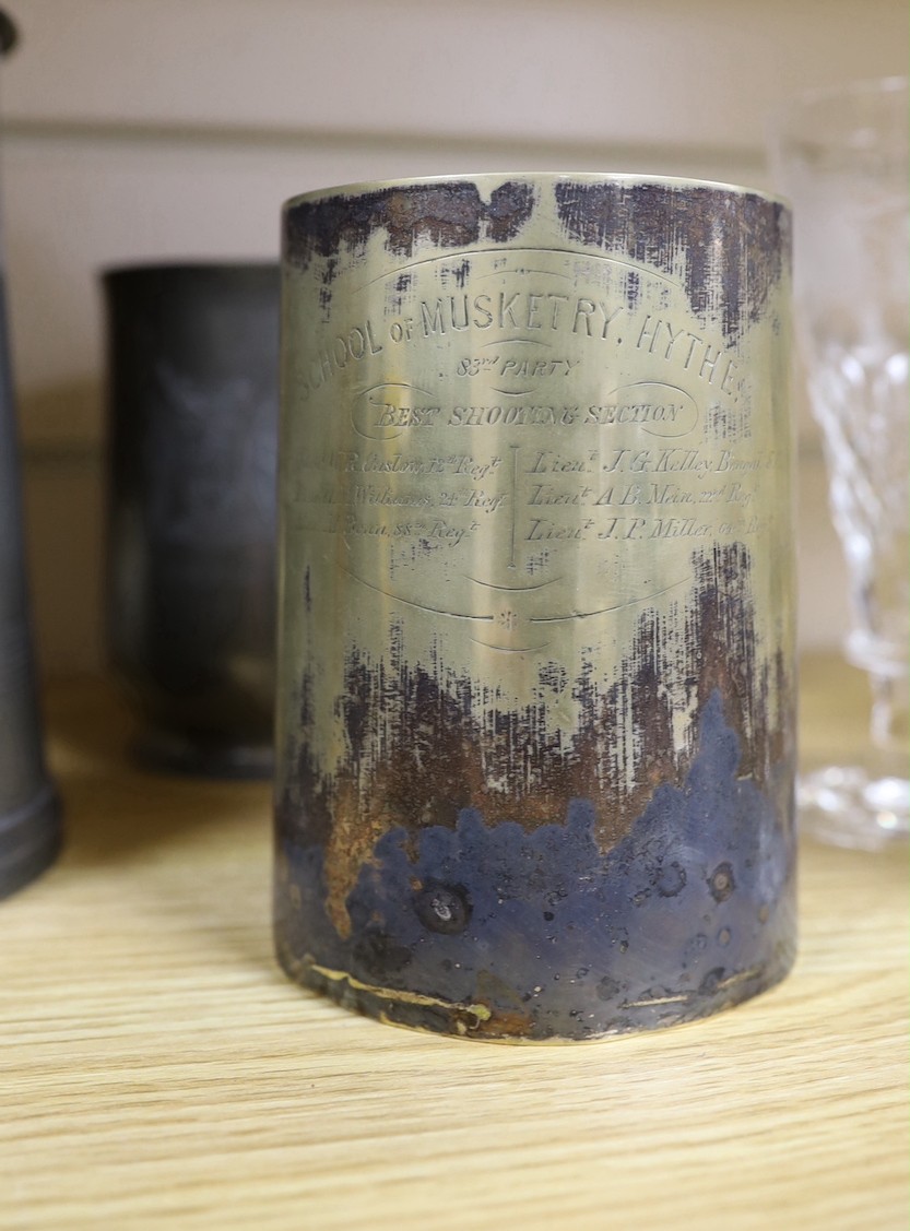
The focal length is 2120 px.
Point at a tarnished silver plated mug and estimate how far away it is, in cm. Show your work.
Position in the image: (534, 600)
Opposite edges: (534, 175), (534, 1037)
Apparent size = 1037 - 175 = 862 px
True size ≈ 14.5 cm
Depth = focal length × true size / apparent size = 2120 × 14.5 / 862 = 35.7 cm
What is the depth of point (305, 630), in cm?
37.5
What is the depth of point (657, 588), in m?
0.35
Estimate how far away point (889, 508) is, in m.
0.49
